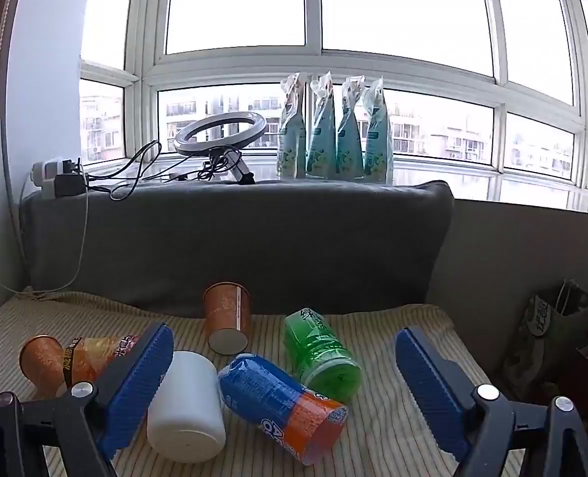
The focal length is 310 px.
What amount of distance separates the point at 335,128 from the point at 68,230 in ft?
1.868

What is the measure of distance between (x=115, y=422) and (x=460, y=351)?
16.49 inches

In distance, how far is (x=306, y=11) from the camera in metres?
0.992

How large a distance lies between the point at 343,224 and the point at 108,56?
1106 mm

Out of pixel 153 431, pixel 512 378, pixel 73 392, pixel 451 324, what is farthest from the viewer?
pixel 512 378

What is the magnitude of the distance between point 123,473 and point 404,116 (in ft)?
4.537

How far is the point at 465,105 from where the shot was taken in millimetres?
1142

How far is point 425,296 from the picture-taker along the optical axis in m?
0.521

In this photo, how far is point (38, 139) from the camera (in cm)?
52.3

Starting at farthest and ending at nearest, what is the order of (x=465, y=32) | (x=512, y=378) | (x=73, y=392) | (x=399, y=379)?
(x=465, y=32), (x=512, y=378), (x=399, y=379), (x=73, y=392)

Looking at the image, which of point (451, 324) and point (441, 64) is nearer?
point (451, 324)

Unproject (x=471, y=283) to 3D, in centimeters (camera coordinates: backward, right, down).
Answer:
(-51.8, 34.3, 8.5)

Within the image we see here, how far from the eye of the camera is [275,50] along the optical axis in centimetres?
104.7

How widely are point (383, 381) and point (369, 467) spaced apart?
11.9 centimetres

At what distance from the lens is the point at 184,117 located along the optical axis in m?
1.164

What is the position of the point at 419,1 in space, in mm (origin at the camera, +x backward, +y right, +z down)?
(-989, 574, -1063)

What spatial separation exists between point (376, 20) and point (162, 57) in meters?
0.907

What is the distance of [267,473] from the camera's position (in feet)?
0.698

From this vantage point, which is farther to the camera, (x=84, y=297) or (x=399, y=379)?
(x=84, y=297)

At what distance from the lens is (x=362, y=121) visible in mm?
618

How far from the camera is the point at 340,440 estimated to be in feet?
0.814

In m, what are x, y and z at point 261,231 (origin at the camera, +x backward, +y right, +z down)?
(-0.474, -0.050, -0.011)
